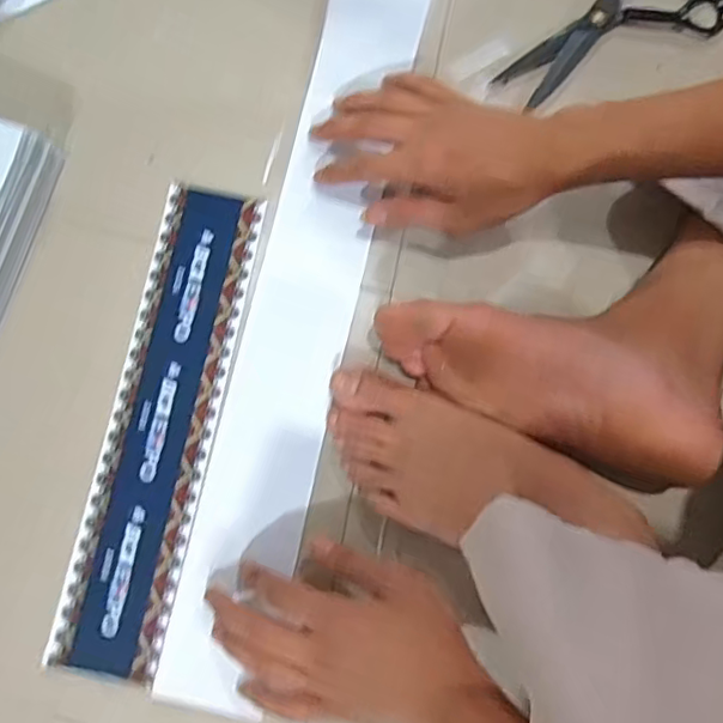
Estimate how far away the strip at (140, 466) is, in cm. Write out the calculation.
Endpoints: (219, 192), (96, 675)
Actual span ~ 35.2 cm
Span in pixels = sqrt((219 - 96)**2 + (675 - 192)**2) = 498 px
Focal length ~ 680 px
Distance from the camera = focal length * actual span / span in pixels = 680 * 35.2 / 498 = 48.1 cm
